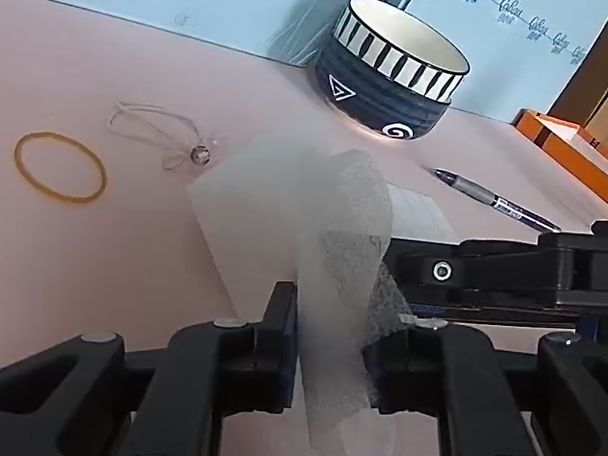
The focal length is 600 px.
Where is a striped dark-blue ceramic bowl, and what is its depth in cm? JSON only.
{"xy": [393, 81], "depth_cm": 44.2}
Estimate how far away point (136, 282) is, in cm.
20.1
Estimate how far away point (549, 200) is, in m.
0.61
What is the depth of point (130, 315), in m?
0.19
